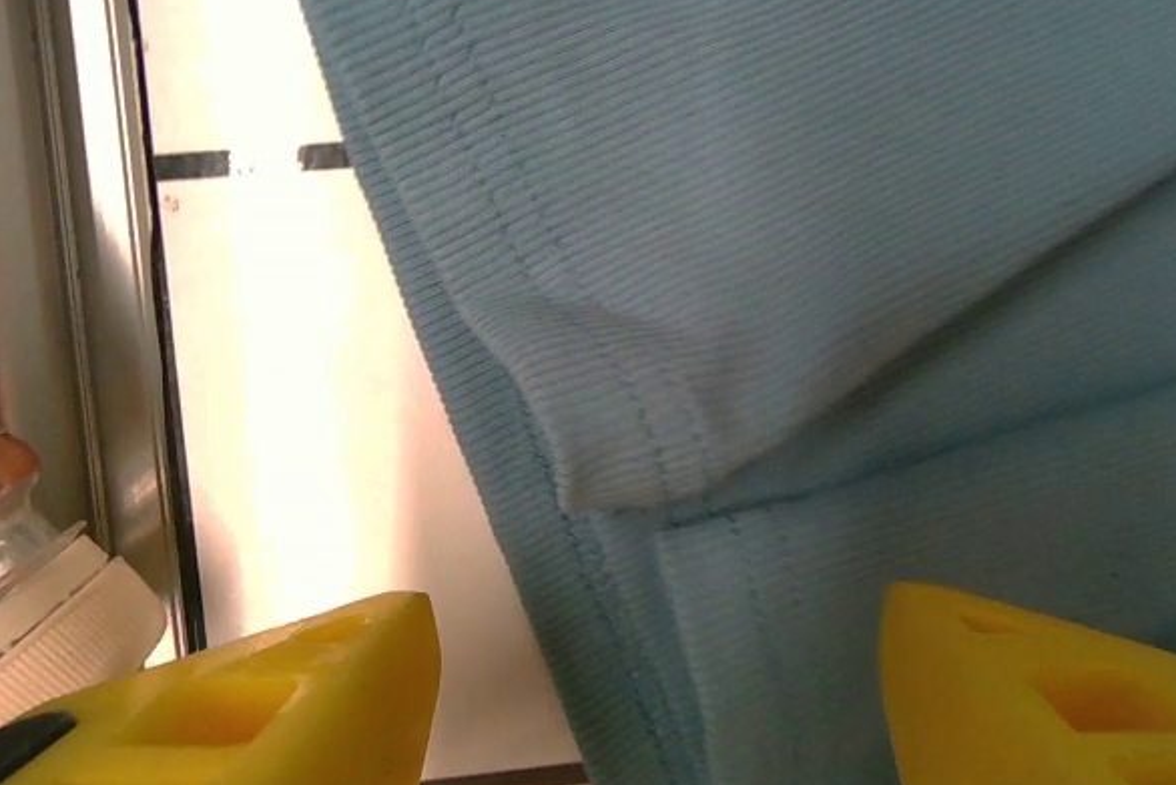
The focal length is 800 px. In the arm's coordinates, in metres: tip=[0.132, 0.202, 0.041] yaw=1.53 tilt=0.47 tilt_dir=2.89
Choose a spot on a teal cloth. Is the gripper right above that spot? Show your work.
Teal cloth: pixel (823, 191)
Spot straight below the gripper: (636, 566)
Error right in the picture ≈ 0.029 m
Error up in the picture ≈ 0.055 m
Picture right, in the arm's axes = (cos(yaw), sin(yaw)) = (cos(1.53), sin(1.53)) = (0.041, 0.999)
Picture up, in the arm's axes = (-sin(yaw), cos(yaw)) = (-0.999, 0.041)
Move = error right × picture right + error up × picture up = 0.029 × (0.041, 0.999) + 0.055 × (-0.999, 0.041) = (-0.054, 0.031) m
Target = tip + move = (0.132, 0.202) + (-0.054, 0.031) = (0.078, 0.233) m
Distance to move = √((-0.054)² + 0.031²) = 0.062 m
Lined up (within 0.02 m)? 0.062 ≥ 0.02, so no
